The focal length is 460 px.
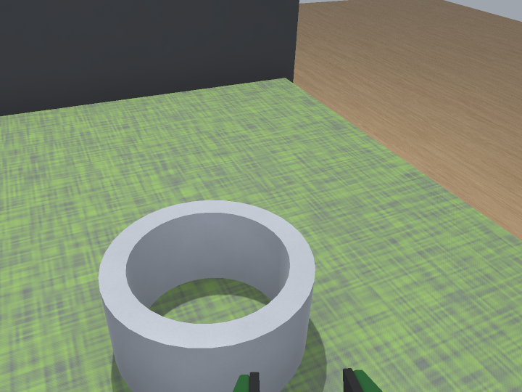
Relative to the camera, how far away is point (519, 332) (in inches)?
9.75

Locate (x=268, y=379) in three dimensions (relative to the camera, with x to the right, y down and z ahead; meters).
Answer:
(0.003, 0.080, 0.201)

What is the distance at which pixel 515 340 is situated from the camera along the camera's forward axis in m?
0.244

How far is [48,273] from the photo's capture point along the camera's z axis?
273mm

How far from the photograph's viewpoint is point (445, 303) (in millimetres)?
264

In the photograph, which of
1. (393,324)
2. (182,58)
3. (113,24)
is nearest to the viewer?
(393,324)

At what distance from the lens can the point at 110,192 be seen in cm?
34.6

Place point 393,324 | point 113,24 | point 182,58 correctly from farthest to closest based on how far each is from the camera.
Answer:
point 182,58 > point 113,24 > point 393,324

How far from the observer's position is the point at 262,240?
0.245m

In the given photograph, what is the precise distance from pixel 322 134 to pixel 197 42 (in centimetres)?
17.4

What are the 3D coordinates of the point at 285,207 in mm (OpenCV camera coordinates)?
(18, 8, 337)

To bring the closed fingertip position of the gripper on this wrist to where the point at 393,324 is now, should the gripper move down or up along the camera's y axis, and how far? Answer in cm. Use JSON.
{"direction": "down", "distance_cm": 2.2}

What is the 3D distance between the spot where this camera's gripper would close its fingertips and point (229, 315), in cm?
14.0

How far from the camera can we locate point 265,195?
350mm

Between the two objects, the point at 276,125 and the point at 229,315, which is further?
the point at 276,125

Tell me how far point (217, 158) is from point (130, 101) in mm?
154

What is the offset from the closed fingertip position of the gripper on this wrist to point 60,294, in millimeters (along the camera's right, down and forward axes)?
(-123, 8, 145)

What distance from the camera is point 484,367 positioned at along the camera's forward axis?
0.229 metres

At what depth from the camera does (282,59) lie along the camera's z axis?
1.810 feet

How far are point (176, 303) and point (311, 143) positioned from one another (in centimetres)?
21.8

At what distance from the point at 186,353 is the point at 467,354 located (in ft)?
0.484

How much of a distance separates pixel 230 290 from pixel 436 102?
2.705 meters

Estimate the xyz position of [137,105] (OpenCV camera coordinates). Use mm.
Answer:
(-129, -94, 481)

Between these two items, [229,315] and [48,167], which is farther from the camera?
[48,167]

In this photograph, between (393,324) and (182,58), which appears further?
(182,58)

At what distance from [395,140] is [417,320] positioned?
6.955 ft
